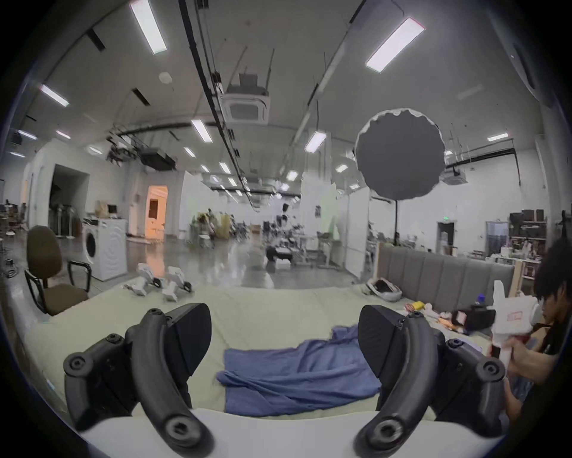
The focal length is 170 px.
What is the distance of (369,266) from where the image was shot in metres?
4.255

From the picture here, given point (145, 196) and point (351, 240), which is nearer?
point (351, 240)

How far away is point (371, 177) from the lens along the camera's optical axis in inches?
52.73

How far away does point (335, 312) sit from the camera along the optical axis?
856mm

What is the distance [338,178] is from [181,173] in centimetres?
721.3

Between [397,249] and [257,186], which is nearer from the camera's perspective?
[397,249]

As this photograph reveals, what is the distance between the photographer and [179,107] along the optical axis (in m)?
4.332

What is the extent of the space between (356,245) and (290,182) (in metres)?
5.719

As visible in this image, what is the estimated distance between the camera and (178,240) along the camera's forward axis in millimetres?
6123

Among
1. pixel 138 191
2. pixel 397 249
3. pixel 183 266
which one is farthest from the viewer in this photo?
pixel 138 191

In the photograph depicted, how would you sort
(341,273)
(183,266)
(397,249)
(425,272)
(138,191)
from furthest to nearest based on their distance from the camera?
(138,191) > (341,273) > (183,266) > (397,249) > (425,272)

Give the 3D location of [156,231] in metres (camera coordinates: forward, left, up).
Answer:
(5.968, 5.602, -0.092)

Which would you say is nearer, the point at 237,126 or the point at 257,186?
the point at 237,126

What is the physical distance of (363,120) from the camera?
198.08 inches

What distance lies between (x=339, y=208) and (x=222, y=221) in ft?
17.381

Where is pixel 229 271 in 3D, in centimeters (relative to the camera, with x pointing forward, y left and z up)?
(328.6, 115.8, -86.4)

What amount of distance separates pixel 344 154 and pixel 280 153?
3.187 m

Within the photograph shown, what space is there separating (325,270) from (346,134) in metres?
5.835

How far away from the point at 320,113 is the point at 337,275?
5576 millimetres

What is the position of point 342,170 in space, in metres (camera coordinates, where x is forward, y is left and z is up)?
(7.571, -2.711, 2.863)

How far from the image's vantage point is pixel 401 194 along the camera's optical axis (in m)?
1.295

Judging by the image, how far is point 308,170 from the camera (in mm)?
6655

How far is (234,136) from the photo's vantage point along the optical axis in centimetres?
699.8
